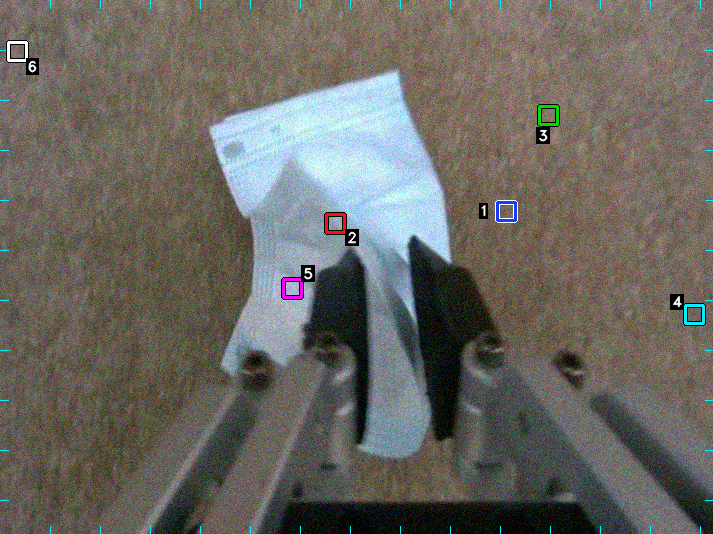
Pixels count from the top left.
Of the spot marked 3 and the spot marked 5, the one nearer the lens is the spot marked 5.
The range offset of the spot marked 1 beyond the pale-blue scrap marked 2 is 0.052m.
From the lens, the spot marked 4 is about 0.190m away.
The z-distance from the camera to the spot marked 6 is 0.217m.
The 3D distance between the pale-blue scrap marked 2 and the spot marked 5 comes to 0.032m.
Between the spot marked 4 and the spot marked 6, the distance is 0.403m.
